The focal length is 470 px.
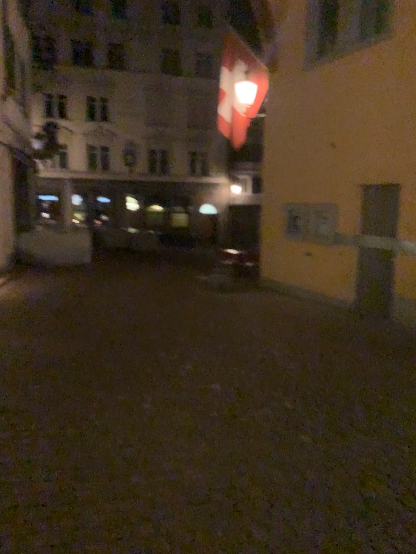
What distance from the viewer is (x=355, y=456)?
3.09 m

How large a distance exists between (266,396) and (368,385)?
108 cm

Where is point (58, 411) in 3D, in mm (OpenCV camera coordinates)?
(-1156, 1093, 3627)

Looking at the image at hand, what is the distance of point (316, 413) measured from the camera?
3.75 m

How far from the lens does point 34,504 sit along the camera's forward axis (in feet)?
8.20

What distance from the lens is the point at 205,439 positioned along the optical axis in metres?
3.26

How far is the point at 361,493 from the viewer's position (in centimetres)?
267

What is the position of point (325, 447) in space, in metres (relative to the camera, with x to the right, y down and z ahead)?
(0.81, 1.21, 3.19)

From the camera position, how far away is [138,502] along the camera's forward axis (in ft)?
8.36

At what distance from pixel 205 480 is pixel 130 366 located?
2.14 meters

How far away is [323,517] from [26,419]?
7.25 ft

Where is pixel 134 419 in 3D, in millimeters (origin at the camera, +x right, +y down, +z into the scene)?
(-550, 1126, 3521)

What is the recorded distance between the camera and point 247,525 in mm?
2383

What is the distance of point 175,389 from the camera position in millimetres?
4145

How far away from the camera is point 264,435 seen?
3348 mm
